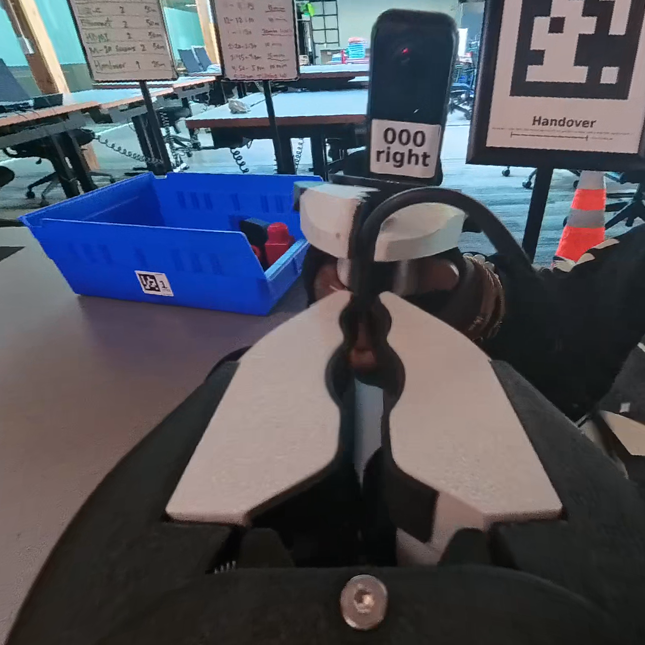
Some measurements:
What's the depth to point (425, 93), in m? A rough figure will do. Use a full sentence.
Point (425, 93) is at a depth of 0.2 metres.

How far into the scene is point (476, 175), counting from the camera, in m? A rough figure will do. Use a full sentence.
Measured from the camera, point (476, 175) is 3.4 metres away.

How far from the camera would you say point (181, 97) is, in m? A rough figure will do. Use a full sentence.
The estimated depth of point (181, 97) from the camera is 4.2 metres.

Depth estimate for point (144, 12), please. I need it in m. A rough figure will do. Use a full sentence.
From the viewpoint of this photo, point (144, 12) is 1.3 metres away.

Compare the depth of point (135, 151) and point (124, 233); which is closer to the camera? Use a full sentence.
When point (135, 151) and point (124, 233) are compared by distance to the camera, the closer is point (124, 233).

